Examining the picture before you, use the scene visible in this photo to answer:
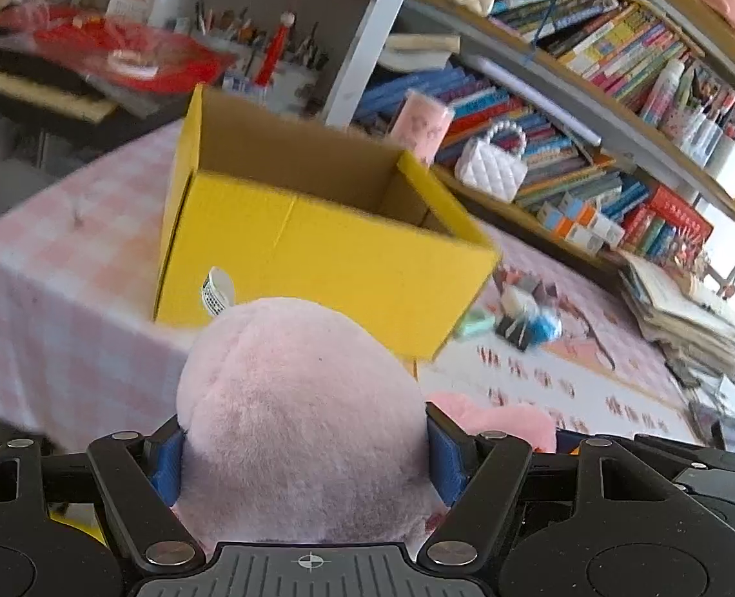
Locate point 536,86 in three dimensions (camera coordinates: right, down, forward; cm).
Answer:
(34.8, -42.0, 85.8)

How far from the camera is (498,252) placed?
361 millimetres

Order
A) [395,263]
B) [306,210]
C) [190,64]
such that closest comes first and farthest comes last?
[306,210]
[395,263]
[190,64]

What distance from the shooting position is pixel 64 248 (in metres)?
0.320

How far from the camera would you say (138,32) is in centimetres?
68.2

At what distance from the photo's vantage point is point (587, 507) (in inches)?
2.74

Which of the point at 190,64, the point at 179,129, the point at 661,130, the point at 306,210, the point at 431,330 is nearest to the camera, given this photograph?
the point at 306,210

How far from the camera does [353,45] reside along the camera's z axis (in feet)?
2.414

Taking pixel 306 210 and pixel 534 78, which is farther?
pixel 534 78

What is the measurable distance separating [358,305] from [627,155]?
90.2 cm

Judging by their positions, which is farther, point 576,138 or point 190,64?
point 576,138

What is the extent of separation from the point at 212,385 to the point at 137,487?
4.4cm

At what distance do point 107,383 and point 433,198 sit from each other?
0.329m

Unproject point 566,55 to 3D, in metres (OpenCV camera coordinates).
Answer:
(0.386, -0.450, 0.770)

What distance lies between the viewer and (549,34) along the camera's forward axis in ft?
2.502

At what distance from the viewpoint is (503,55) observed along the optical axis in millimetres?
817

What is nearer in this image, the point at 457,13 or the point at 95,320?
the point at 95,320

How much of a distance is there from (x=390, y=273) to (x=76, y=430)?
11.90 inches

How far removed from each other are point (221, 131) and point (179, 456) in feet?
1.307

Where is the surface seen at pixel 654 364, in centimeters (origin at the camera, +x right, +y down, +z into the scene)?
(49.7, 11.2, 71.8)

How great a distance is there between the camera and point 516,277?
0.703m

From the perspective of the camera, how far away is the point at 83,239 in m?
0.339

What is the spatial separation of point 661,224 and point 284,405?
3.740 ft
